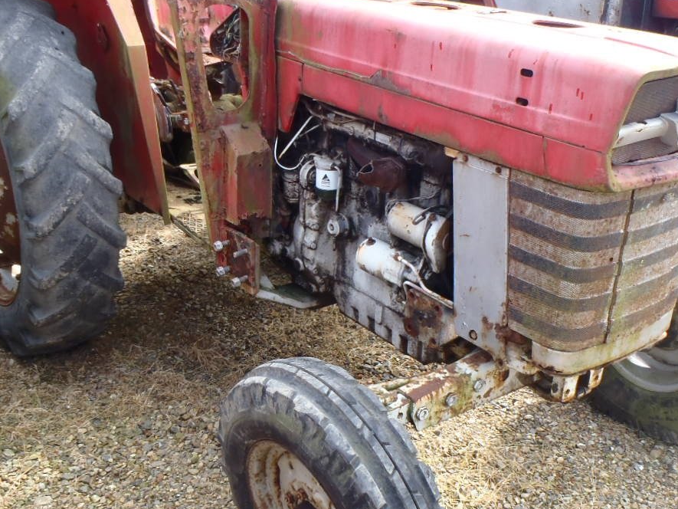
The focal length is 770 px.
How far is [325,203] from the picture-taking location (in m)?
2.53

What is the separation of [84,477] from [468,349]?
1285mm

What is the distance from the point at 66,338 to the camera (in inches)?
109

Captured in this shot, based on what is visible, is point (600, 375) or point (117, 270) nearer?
point (600, 375)

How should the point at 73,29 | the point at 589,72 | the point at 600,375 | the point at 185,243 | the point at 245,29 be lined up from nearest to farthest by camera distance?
the point at 589,72, the point at 600,375, the point at 245,29, the point at 73,29, the point at 185,243

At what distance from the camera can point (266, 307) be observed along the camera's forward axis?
349 centimetres

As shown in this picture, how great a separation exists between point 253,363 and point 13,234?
3.35 ft

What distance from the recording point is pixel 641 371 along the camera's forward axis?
2769 mm

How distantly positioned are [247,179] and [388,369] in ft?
3.36

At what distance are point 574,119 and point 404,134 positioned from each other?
1.92ft

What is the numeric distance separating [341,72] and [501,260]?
29.1 inches

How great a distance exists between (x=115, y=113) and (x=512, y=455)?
191 centimetres

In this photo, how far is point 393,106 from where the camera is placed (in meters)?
2.09

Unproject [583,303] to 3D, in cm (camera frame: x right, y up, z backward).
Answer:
(59, -12, -184)

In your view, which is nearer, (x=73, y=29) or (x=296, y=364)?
(x=296, y=364)

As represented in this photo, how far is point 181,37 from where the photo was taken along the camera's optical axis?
239 centimetres

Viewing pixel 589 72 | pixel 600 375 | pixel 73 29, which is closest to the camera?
pixel 589 72

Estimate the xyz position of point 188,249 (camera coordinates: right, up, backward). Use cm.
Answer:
(-79, 3, -405)

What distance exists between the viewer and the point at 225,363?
3061 millimetres

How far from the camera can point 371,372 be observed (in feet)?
10.1

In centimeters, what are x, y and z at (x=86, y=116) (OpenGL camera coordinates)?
(-82, 45, -251)

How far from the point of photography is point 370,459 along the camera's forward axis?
5.49 feet

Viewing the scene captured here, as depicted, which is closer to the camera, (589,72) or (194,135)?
(589,72)
